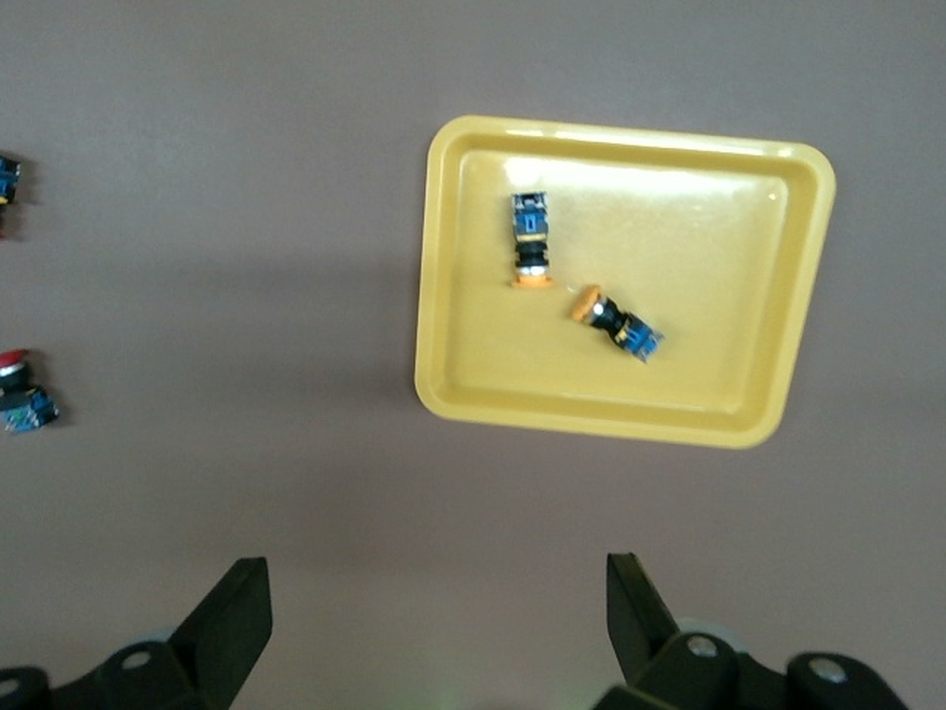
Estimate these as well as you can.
Tell me which way, left or right, the TCP should go for the yellow tray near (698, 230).
Answer:
right
